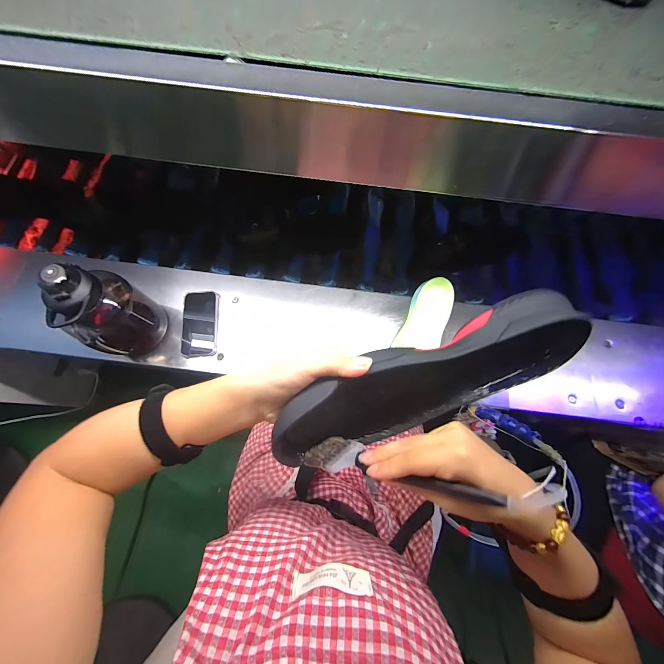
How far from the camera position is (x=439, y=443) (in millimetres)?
222

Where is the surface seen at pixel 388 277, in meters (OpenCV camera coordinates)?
(0.167, -0.162, 0.831)

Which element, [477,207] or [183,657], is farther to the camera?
[477,207]

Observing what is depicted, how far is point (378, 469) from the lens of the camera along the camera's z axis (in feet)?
0.784

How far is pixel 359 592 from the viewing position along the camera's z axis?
0.222m

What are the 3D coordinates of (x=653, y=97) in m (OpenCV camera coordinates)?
(0.349, -0.255, 0.304)

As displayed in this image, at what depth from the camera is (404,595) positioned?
0.241m

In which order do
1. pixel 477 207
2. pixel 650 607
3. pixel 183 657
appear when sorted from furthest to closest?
pixel 477 207 > pixel 650 607 > pixel 183 657

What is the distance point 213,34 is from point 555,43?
0.392 meters

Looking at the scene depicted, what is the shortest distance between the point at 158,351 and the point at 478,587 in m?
0.772

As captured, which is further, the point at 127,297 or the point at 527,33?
the point at 127,297

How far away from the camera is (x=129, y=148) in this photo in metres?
0.528

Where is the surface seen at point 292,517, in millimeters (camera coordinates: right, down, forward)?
(-45, 213, 321)

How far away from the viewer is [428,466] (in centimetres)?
21.5

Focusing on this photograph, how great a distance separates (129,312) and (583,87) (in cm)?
74.9

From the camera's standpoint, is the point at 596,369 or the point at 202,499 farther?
the point at 202,499

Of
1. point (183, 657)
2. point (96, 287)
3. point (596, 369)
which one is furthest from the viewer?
point (596, 369)

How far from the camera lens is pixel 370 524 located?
1.426ft

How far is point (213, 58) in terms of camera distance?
295 mm

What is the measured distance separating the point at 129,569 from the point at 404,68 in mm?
1580

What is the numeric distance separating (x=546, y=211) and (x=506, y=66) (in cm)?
68.3

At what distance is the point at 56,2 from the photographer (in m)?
0.324

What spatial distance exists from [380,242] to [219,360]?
1.832 ft
